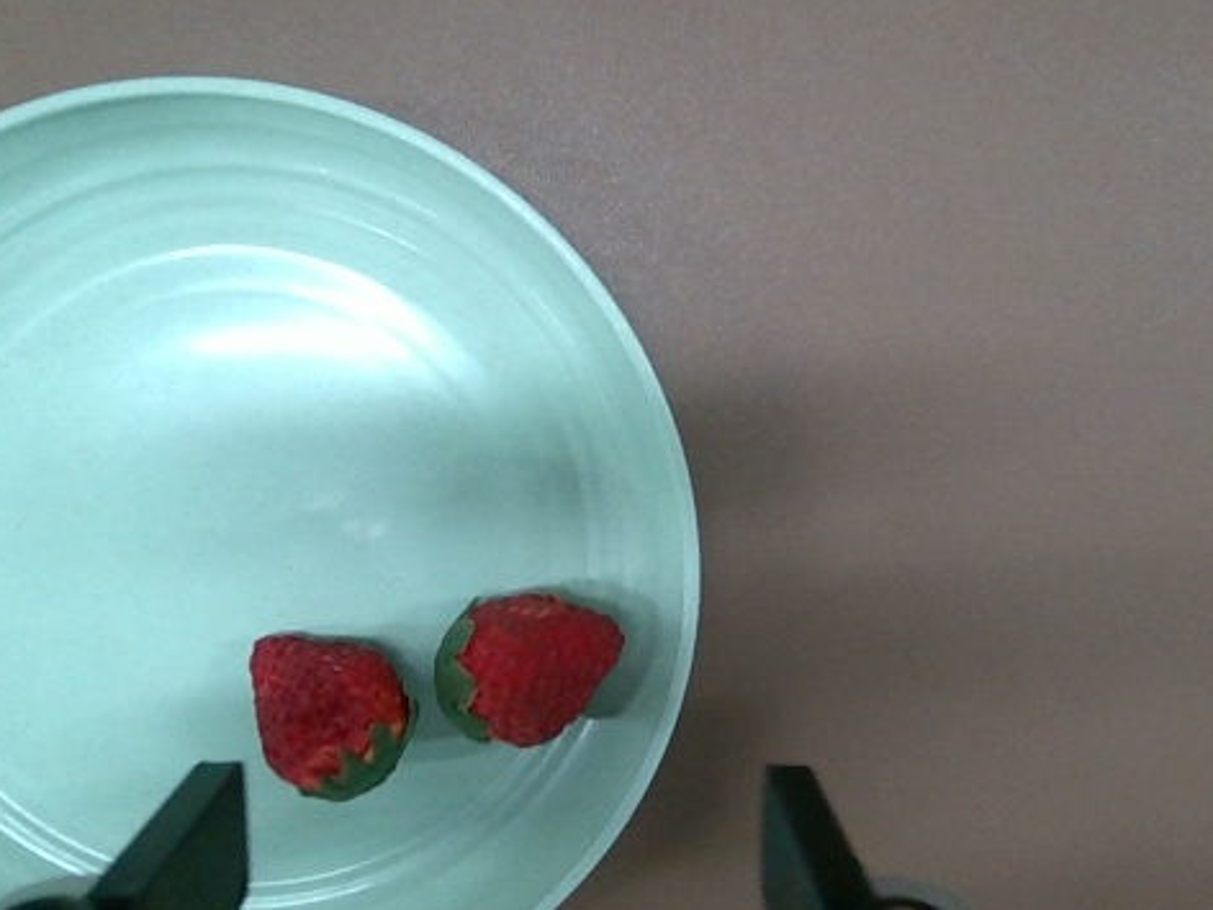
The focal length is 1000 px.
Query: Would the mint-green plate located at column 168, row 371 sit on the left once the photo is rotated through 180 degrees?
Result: No
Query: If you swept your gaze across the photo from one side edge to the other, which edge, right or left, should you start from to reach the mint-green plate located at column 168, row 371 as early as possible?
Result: Left
